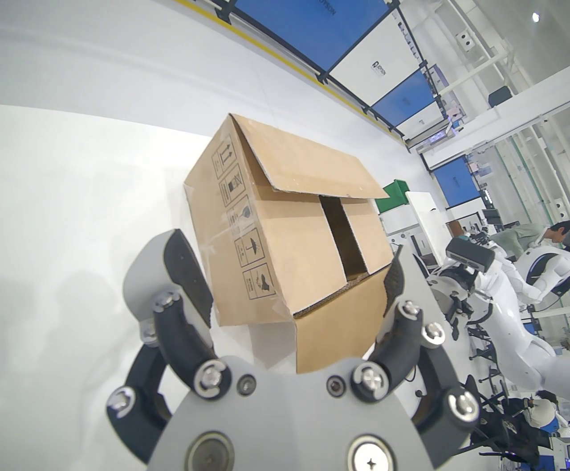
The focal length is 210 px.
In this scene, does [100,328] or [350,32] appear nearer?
[100,328]

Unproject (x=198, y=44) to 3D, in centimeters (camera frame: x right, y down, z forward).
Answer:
(-66.3, -136.5, 144.3)

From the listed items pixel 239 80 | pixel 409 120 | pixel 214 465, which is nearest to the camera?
pixel 214 465

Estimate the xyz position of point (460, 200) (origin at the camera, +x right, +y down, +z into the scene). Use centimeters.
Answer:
(431.2, -88.1, 526.9)

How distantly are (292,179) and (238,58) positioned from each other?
209.7 centimetres

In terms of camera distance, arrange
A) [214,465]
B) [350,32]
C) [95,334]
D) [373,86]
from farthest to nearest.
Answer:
[373,86] > [350,32] > [95,334] > [214,465]

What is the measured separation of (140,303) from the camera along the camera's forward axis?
0.251 ft

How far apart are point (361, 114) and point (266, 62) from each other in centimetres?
207.1

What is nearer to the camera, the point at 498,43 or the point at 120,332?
the point at 120,332

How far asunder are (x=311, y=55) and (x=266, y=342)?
3101 millimetres

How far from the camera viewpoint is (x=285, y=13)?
1899 mm

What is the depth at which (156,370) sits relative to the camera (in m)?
0.08

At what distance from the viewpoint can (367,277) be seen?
327 mm

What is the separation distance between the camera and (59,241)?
22.3 centimetres

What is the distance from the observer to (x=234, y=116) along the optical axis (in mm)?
242

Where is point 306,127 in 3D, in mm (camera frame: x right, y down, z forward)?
(156, -1069, 2095)

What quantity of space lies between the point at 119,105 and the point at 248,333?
48.22 inches

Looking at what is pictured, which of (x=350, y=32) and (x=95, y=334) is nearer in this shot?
(x=95, y=334)

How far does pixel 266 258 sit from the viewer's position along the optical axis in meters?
0.22

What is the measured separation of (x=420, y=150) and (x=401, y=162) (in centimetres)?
177.3

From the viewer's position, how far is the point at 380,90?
10.558 feet

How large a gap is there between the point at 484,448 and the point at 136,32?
3.85 metres

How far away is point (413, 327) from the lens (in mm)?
75
